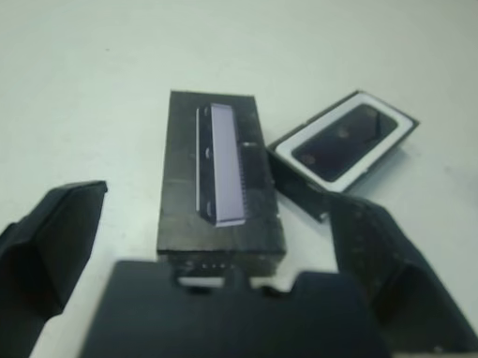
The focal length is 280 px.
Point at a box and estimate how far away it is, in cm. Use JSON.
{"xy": [219, 223], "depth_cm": 11.8}
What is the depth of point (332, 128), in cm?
16.9
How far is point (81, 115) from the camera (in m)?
0.186
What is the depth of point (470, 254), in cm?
15.1
